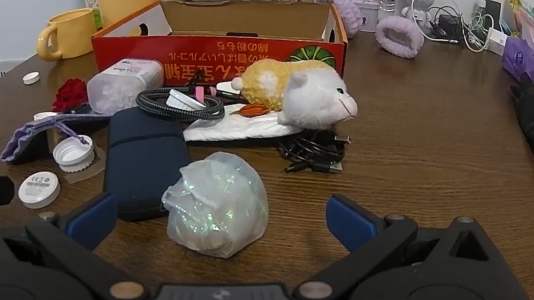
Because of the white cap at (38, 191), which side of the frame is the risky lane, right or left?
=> left
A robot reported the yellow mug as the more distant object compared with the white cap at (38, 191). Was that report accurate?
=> yes
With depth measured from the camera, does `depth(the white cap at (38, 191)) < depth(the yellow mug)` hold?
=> yes
